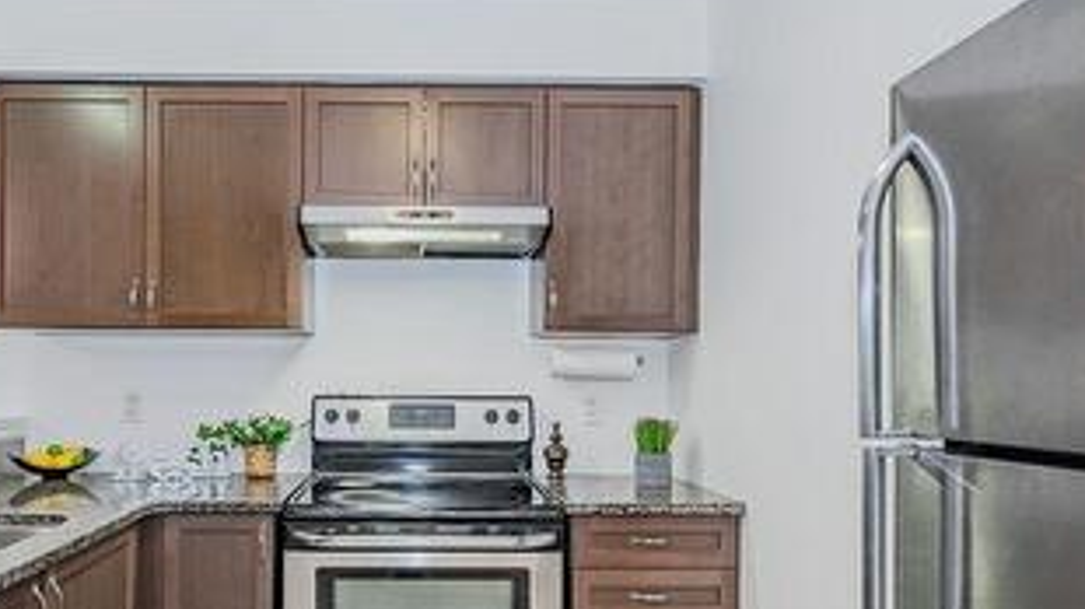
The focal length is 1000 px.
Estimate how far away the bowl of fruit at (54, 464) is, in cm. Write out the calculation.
Opposite edges: (10, 460), (99, 456)
True size ~ 29.1 cm
Apparent size = sqrt((99 - 10)**2 + (460 - 456)**2) = 89 px
Distance from the camera = focal length * true size / apparent size = 1000 * 29.1 / 89 = 327.0 cm
